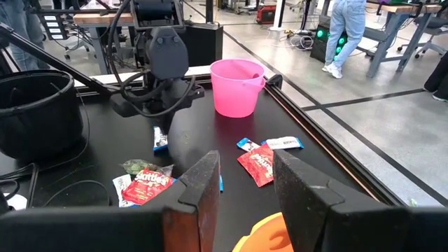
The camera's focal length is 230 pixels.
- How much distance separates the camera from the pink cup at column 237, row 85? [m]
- 0.542 m
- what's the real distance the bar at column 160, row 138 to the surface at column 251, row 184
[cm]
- 22.6 cm
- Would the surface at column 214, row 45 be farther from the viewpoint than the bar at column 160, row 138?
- yes
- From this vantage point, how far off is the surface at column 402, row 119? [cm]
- 223.6 cm
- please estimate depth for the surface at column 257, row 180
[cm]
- 43.4 cm
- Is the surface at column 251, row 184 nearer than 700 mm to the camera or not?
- yes
